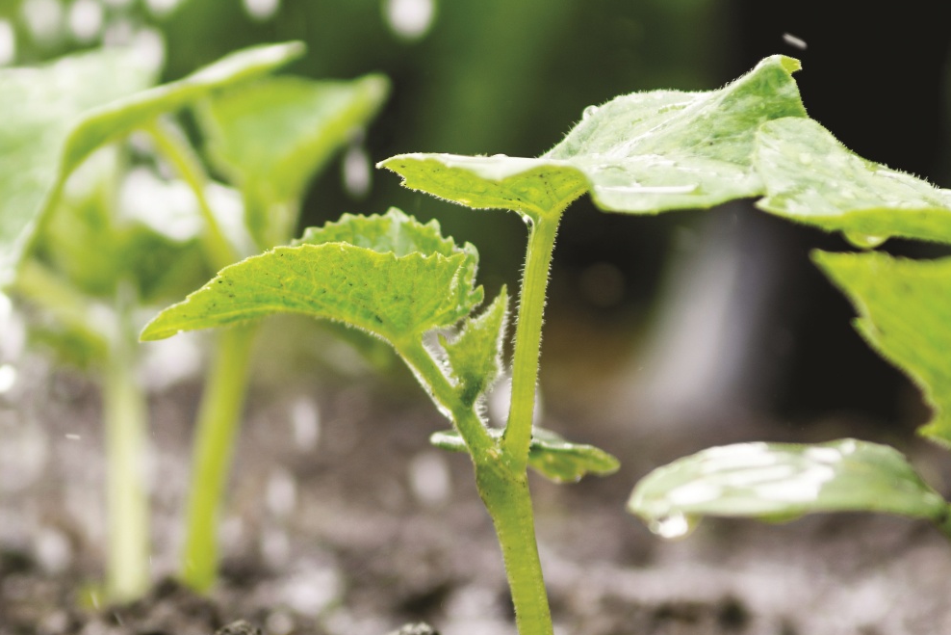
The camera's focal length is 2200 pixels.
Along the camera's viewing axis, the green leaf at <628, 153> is 14 in out.
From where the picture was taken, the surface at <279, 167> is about 20 in away.
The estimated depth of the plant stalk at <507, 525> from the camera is 15 in.
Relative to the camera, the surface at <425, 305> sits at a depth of 15 in.
